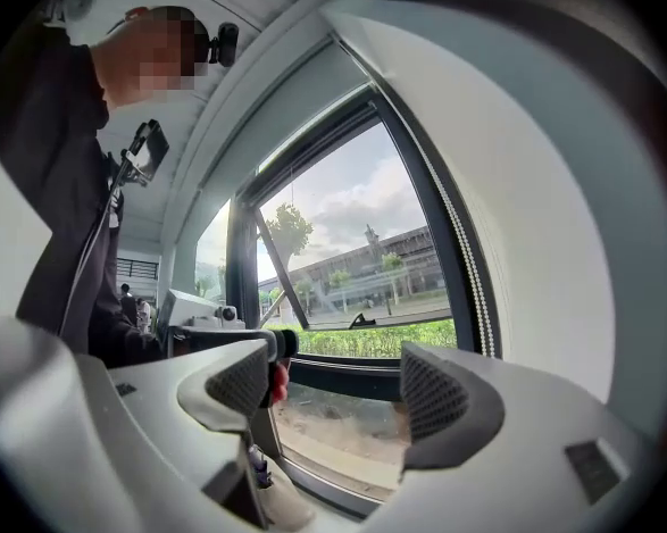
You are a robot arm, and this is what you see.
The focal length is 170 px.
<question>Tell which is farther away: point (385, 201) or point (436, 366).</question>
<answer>Point (385, 201).</answer>
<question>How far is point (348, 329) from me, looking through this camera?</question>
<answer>Approximately 76.7 cm.</answer>
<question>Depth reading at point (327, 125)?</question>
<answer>Approximately 51.3 cm.</answer>
